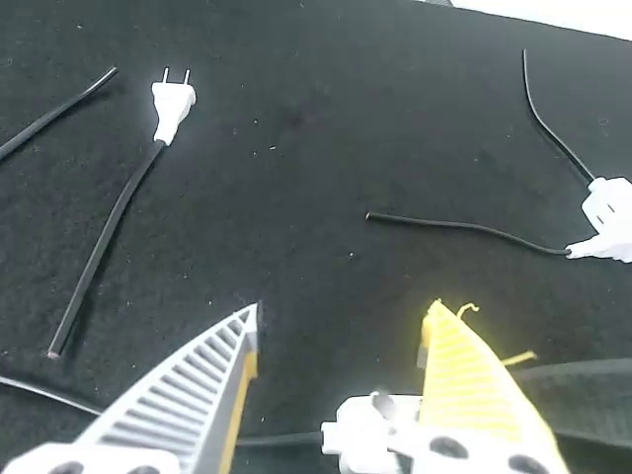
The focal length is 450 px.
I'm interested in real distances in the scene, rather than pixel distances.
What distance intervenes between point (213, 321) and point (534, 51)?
15.38 inches

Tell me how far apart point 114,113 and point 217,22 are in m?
0.126

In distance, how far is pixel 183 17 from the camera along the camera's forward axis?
33.6 centimetres

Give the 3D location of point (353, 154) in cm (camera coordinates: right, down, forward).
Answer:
(3.1, -5.0, 28.9)

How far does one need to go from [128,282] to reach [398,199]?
0.159m

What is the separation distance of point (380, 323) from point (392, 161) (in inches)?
4.60

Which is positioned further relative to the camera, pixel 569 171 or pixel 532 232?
pixel 569 171

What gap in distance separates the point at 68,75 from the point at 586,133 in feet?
1.230

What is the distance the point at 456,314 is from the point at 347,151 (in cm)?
12.1

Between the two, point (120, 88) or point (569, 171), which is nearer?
point (120, 88)

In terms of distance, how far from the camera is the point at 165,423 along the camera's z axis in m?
0.081

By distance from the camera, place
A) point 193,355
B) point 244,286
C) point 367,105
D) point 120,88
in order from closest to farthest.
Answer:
point 193,355 < point 244,286 < point 120,88 < point 367,105

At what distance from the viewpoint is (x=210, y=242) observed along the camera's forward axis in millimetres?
229

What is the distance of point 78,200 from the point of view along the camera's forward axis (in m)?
0.226

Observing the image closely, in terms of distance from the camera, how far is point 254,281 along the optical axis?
0.221 m

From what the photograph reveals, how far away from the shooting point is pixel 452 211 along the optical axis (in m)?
0.277

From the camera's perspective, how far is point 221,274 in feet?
0.722

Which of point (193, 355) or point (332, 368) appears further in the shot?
point (332, 368)

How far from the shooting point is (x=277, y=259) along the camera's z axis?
9.12 inches

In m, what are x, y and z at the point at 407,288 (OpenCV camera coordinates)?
(0.054, 0.030, 0.238)

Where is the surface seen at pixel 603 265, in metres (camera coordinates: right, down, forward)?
(0.184, 0.021, 0.278)

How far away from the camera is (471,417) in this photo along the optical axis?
0.081m

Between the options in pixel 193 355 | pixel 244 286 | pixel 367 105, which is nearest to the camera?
pixel 193 355
